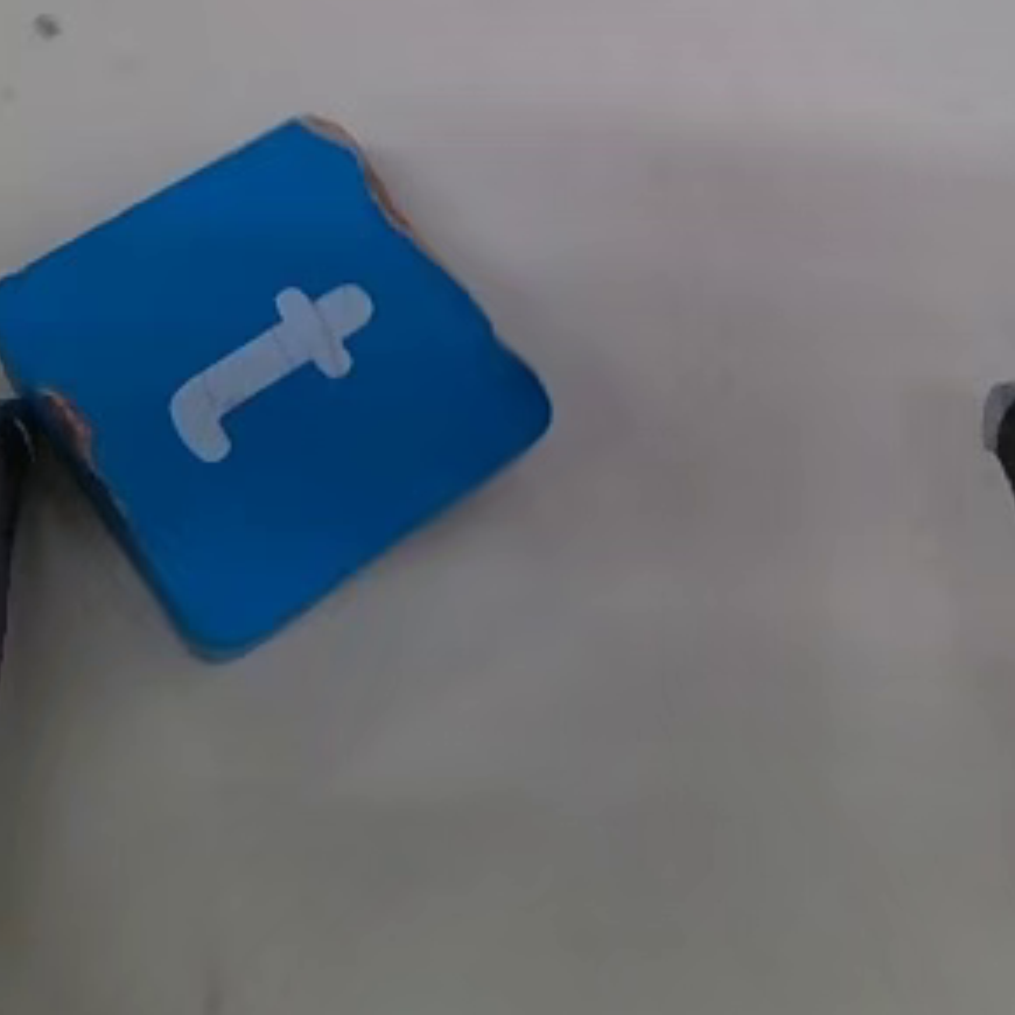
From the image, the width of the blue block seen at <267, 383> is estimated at 31 mm.
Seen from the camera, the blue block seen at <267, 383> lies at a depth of 100 mm.
